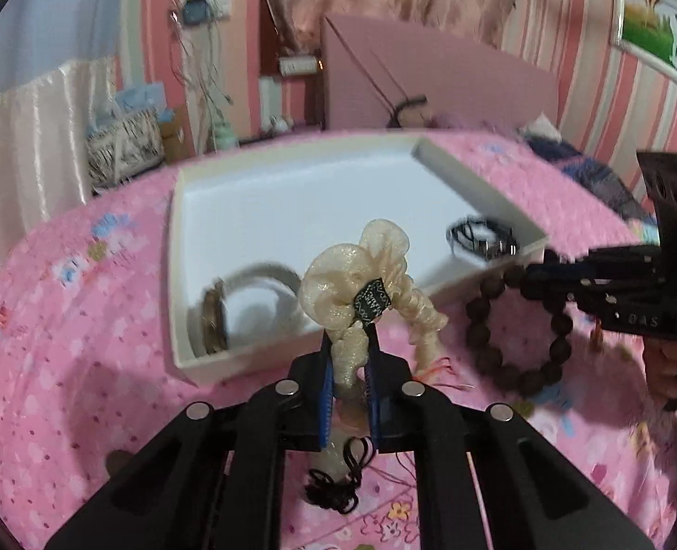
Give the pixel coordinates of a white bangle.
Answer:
[265, 283]

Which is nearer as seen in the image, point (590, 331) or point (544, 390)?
point (544, 390)

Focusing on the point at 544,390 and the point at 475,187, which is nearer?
the point at 544,390

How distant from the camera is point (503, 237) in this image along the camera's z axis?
0.839 ft

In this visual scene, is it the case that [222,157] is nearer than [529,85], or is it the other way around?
[222,157]

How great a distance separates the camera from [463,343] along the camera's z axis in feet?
0.583

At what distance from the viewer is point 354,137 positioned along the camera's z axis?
32.7 cm

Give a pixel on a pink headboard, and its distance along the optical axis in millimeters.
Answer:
(433, 78), 1029 millimeters

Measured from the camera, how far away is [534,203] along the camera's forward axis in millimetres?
306

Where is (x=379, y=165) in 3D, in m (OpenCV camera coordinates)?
(0.050, -0.137, 0.340)

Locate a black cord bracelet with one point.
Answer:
[484, 239]

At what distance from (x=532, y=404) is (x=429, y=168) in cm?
30.5

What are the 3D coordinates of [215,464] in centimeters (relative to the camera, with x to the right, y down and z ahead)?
(-3.2, 4.9, 5.8)

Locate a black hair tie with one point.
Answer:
[335,492]

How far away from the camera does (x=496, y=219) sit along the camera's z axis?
27.8cm

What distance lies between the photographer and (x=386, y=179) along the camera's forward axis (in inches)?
12.53

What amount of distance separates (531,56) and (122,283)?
92.18 inches

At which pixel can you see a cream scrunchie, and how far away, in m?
(345, 283), 0.099 m

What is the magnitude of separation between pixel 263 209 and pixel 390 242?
0.190m

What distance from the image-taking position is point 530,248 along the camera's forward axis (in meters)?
0.202

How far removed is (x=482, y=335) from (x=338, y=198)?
0.620ft

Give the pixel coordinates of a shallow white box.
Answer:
(181,264)

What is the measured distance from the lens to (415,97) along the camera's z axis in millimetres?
1051
